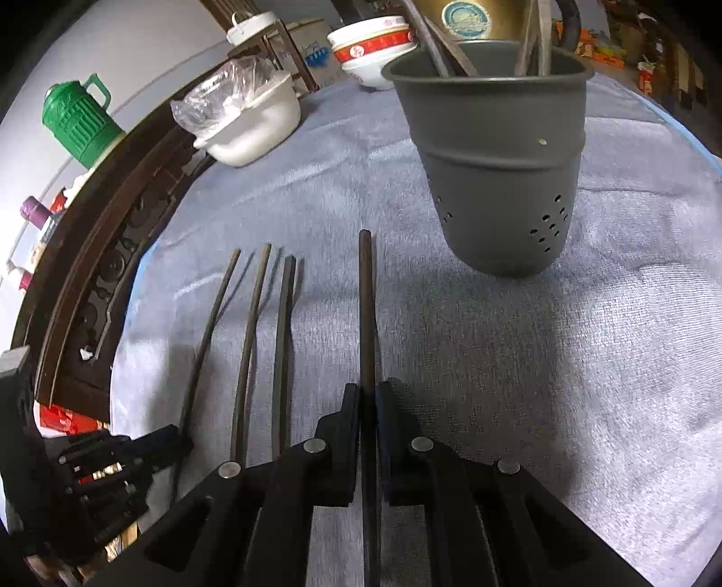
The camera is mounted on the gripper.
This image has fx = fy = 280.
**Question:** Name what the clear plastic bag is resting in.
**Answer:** A white bowl

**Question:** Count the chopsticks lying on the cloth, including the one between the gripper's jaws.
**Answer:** Four

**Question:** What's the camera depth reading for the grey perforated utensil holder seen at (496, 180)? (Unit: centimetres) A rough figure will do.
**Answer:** 8cm

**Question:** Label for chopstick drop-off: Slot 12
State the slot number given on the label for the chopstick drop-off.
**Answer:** Slot 12

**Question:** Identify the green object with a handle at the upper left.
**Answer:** A plastic jug

